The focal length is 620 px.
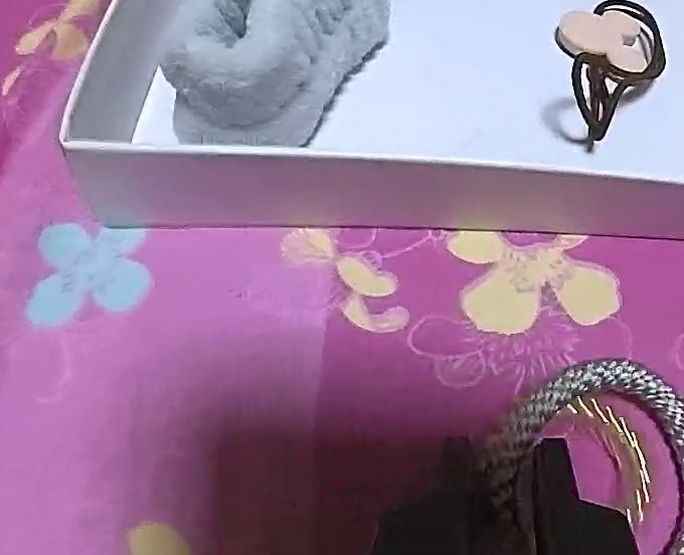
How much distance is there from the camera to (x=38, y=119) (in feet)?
0.59

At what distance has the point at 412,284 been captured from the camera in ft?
0.50

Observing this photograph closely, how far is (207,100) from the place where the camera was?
141mm

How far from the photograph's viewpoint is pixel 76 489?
12.8 cm

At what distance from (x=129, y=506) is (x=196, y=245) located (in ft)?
0.22

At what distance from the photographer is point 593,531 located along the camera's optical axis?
0.08m

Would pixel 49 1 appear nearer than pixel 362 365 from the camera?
No

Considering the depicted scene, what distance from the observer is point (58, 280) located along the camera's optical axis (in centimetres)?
15.4

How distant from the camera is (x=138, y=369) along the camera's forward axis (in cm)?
14.2

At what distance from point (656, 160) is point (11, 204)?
0.645ft

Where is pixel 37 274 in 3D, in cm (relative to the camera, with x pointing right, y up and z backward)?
(-8.3, 0.2, -15.4)

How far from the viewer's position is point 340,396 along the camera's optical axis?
0.455ft

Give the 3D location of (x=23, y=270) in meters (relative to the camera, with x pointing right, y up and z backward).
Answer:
(-0.088, 0.003, -0.154)

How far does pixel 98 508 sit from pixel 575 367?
115mm

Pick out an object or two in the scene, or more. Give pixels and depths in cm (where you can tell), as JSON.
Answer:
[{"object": "white tray", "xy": [346, 178], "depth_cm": 14.0}, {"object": "silver bangle", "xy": [613, 447]}, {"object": "pink blanket", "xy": [3, 358], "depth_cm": 14.2}]

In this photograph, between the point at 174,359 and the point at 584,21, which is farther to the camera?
the point at 584,21

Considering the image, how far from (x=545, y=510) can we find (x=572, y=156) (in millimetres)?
116

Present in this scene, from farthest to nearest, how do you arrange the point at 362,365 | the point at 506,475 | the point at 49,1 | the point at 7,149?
1. the point at 49,1
2. the point at 7,149
3. the point at 362,365
4. the point at 506,475
